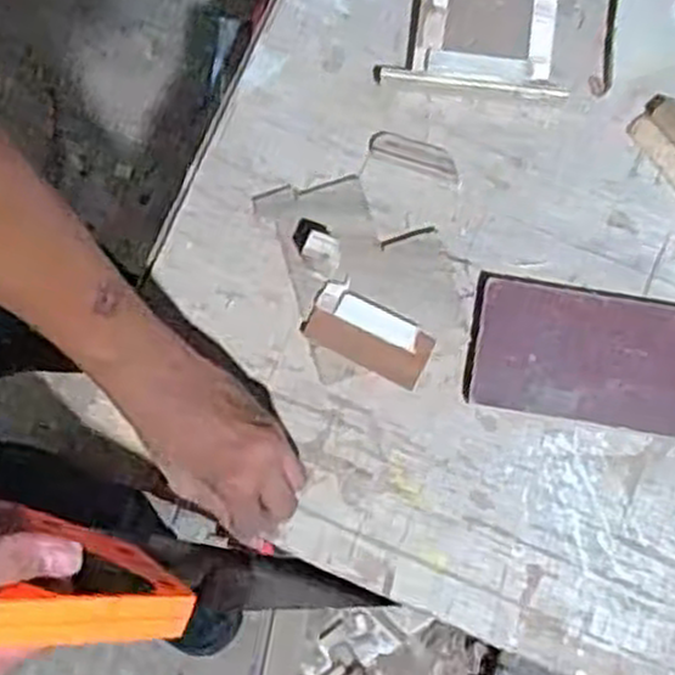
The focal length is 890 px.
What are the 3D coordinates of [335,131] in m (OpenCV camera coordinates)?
(-0.002, -0.157, 0.672)

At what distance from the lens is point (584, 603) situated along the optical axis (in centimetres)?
60.9

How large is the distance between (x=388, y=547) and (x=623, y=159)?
1.092 ft

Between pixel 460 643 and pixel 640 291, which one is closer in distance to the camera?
pixel 640 291

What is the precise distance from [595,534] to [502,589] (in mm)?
75

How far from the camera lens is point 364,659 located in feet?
4.19

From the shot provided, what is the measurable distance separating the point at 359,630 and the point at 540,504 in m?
0.74

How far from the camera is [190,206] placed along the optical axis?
673mm

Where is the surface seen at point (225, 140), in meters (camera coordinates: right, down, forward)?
(-0.085, -0.150, 0.675)

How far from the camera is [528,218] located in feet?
2.15

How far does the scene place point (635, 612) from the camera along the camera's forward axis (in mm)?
607

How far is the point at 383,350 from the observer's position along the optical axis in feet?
2.09

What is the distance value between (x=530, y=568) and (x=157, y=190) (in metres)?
1.03

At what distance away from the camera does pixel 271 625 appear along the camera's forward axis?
4.298 feet

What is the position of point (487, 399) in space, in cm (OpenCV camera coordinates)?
(10.5, 4.4, 62.5)

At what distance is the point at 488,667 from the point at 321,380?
749 mm

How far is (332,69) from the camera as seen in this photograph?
0.68m

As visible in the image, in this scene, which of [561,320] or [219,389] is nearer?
[219,389]

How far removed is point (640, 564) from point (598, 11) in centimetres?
40.8

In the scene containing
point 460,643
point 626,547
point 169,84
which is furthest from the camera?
point 169,84

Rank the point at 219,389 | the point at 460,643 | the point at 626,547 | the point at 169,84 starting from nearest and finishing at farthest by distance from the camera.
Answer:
the point at 219,389 → the point at 626,547 → the point at 460,643 → the point at 169,84

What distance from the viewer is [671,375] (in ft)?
1.97

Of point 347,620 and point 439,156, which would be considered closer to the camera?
point 439,156
